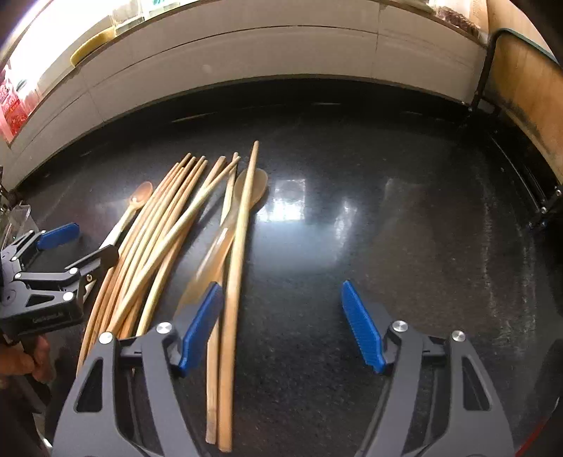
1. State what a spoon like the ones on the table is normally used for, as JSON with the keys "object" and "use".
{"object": "spoon", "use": "stirring, scooping or eating food"}
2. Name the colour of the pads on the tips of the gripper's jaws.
Bright blue
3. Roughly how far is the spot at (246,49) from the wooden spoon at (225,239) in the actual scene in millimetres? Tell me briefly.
Best guess: 241 millimetres.
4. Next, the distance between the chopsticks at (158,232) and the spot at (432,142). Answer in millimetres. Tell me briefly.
It comes to 316 millimetres.
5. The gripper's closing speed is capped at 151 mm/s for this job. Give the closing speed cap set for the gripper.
151 mm/s
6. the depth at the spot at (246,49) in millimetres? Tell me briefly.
That's 198 millimetres.
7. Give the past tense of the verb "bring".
Brought
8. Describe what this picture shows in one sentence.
A gripper with blue-tipped jaws reaches over a shiny black surface where several thin wooden sticks and spoons lie in a loose pile, with another gripper at the left.
